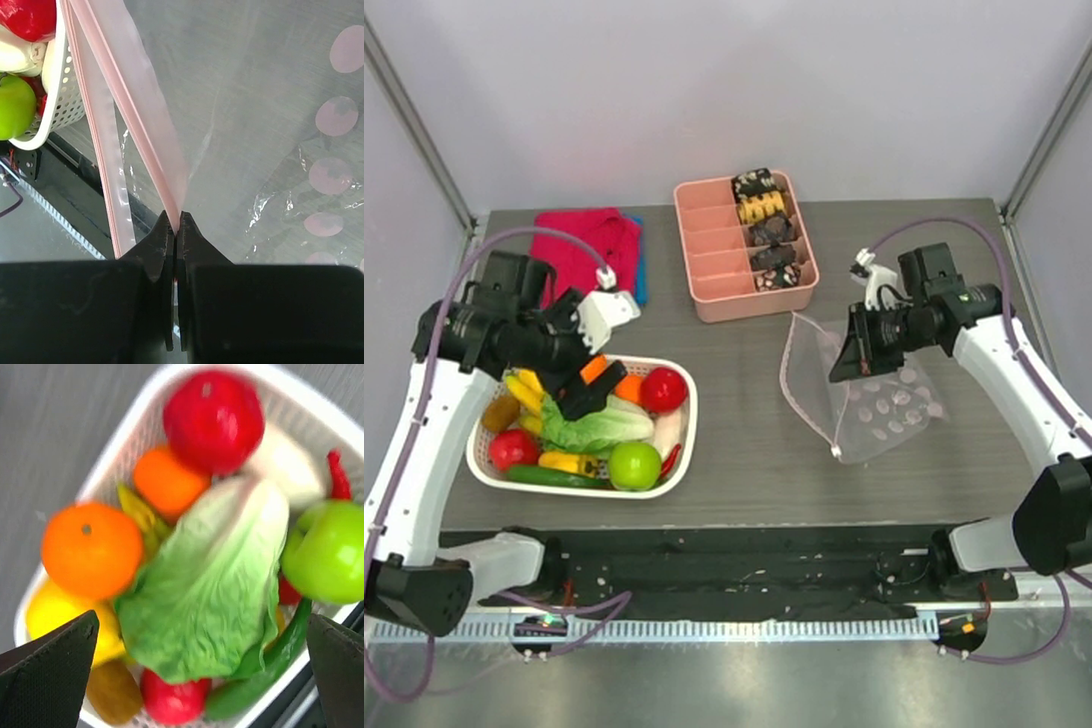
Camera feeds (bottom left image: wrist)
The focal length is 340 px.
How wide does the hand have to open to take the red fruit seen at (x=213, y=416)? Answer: My estimate is 68 millimetres.
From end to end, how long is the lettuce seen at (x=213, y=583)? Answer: Maybe 165 millimetres.
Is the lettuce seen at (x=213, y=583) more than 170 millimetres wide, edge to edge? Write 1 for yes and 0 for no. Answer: 0
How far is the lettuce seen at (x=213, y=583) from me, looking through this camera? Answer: Approximately 250 millimetres.
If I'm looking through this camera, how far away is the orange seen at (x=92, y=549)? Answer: 239 millimetres from the camera.
